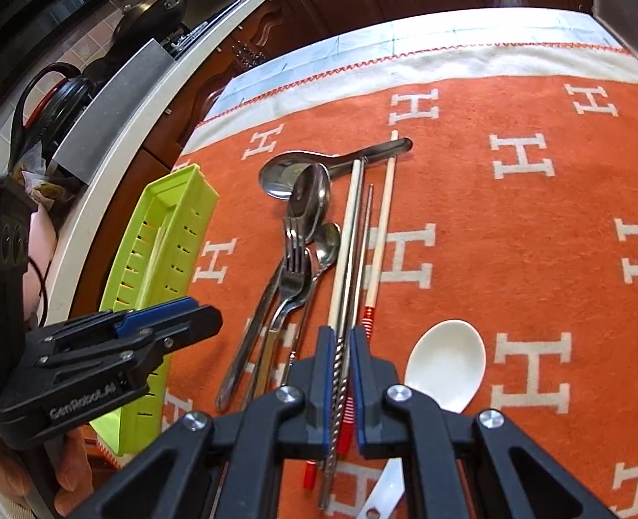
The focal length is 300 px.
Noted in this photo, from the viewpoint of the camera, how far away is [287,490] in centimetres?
15.2

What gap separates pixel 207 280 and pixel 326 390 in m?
0.216

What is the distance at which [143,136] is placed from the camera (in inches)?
16.61

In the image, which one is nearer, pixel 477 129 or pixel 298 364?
pixel 298 364

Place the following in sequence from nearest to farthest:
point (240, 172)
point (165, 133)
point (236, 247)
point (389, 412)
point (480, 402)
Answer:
point (389, 412), point (480, 402), point (236, 247), point (240, 172), point (165, 133)

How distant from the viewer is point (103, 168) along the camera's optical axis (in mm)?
371

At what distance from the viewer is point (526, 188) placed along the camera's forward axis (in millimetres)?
160

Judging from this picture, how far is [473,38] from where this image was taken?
250mm

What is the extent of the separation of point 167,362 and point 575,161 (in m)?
0.379

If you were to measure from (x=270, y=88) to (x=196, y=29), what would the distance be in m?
0.592

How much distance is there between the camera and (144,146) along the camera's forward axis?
0.443 m

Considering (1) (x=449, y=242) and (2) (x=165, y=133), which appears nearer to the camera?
(1) (x=449, y=242)

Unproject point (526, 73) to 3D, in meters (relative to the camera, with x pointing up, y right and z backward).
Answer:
(0.178, 0.194, -0.193)

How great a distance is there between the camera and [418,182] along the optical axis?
0.202 m

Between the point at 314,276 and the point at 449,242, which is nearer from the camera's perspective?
the point at 449,242

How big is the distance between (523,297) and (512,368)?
0.041 m

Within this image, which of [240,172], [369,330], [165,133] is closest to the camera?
[369,330]

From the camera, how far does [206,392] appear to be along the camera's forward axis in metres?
0.216

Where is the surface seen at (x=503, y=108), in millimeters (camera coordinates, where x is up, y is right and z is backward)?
(126, 151, -192)

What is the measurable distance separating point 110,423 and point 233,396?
0.188 meters

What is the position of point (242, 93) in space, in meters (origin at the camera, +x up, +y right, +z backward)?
(0.281, -0.135, -0.444)

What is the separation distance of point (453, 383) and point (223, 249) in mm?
225

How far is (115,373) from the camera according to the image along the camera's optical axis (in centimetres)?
9.1
